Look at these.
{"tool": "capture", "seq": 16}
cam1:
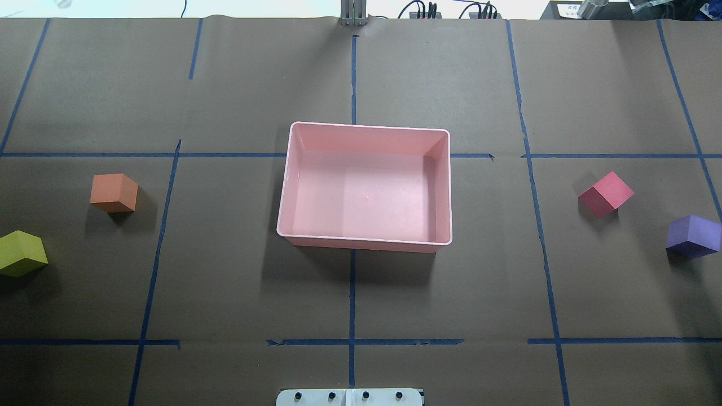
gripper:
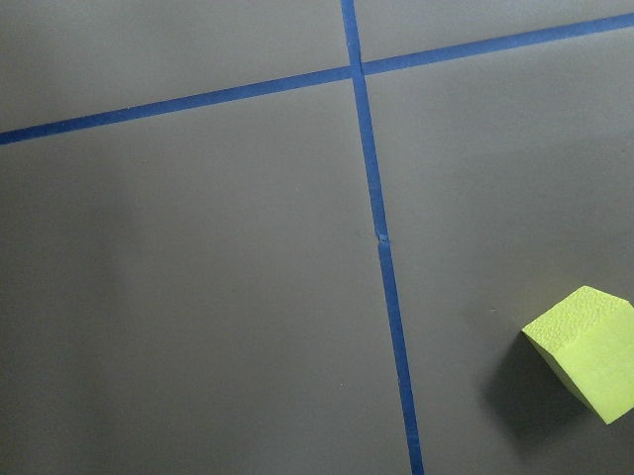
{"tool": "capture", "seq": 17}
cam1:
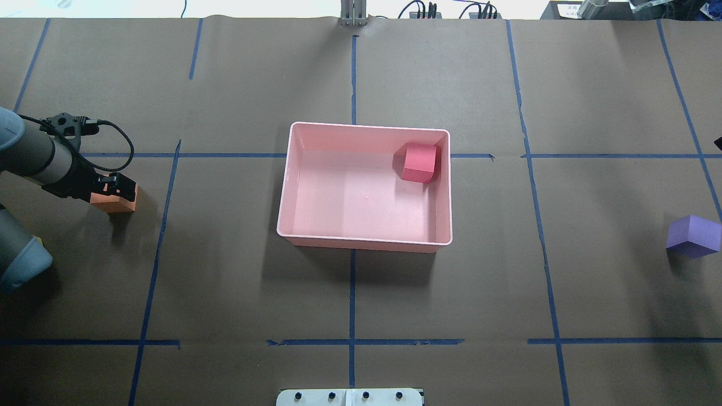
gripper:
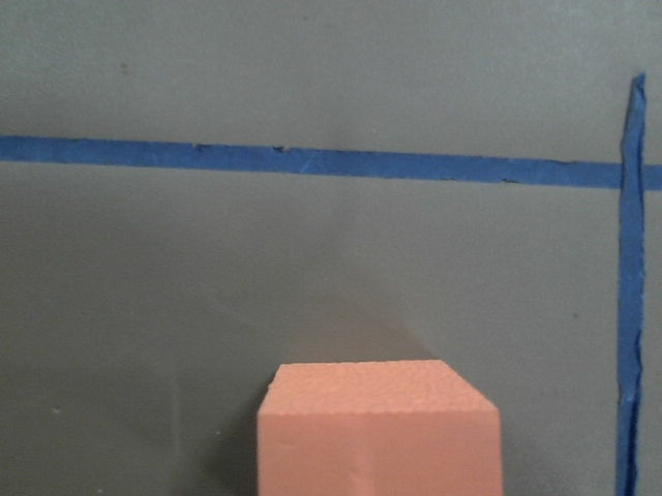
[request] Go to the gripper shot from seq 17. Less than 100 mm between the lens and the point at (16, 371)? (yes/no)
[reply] no
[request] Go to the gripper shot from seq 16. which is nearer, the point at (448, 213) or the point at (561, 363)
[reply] point at (561, 363)
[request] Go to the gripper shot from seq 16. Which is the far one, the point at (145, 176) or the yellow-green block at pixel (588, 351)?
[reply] point at (145, 176)
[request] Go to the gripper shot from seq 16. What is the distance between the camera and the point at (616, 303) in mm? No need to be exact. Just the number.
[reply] 306
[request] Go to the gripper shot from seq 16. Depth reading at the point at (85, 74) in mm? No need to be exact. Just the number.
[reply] 379
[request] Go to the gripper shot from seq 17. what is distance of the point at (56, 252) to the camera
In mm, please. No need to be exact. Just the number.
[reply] 180
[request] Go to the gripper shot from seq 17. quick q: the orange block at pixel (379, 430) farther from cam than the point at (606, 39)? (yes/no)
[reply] no
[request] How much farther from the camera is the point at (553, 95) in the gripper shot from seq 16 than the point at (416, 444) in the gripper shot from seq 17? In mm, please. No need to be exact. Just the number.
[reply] 234
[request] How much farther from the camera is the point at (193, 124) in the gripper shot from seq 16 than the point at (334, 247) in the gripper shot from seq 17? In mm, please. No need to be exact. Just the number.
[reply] 193
